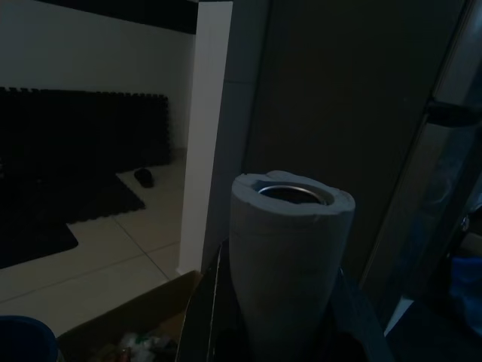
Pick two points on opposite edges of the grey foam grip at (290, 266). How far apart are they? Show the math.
True size ≈ 2.3 cm
Endpoints: (230, 264), (337, 269)
Size in the image = √((337 − 230)² + (269 − 264)²) = 107 px
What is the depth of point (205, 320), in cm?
6.0
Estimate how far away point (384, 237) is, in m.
0.671
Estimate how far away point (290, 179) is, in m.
0.079
